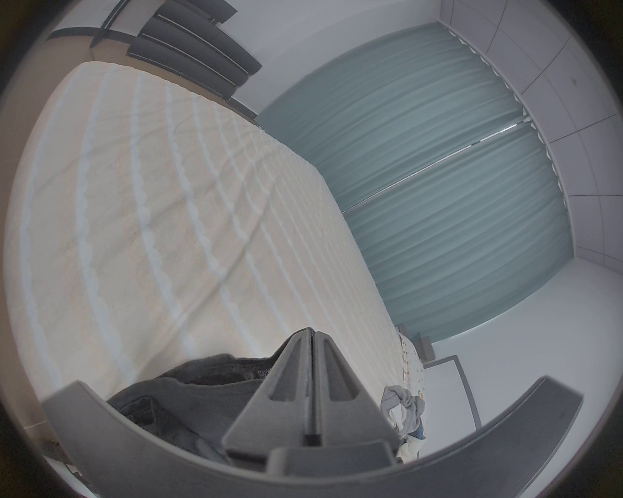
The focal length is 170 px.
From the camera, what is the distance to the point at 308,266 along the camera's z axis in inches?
18.14

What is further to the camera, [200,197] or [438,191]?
[438,191]

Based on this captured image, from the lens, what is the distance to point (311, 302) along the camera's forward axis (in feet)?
1.30

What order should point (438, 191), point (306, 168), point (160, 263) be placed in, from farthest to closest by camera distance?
point (438, 191) > point (306, 168) > point (160, 263)

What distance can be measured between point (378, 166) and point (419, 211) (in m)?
0.55

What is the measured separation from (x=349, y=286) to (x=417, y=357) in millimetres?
1124

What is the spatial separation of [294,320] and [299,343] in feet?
0.85

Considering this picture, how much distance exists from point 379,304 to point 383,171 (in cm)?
115.1

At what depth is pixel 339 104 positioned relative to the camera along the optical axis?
53.72 inches

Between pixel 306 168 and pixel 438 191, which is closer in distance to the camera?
pixel 306 168

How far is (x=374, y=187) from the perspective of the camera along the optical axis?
144.8 centimetres

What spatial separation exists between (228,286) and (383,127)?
178.2cm

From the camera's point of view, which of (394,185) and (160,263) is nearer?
(160,263)

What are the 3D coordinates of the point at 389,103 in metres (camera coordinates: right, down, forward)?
(0.745, -1.387, 1.190)

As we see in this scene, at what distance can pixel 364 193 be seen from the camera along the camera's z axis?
1.49m

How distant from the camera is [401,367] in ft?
3.00

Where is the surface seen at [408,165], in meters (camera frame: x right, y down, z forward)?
(0.878, -0.750, 1.289)

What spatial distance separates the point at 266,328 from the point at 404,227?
1.52 m

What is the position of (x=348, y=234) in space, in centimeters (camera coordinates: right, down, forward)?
(25.3, -9.7, 113.8)

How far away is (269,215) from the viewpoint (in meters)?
0.40

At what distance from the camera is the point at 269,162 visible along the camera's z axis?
52.8 cm

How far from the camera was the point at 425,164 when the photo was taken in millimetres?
1224

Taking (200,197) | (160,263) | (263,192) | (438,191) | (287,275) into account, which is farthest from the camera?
(438,191)
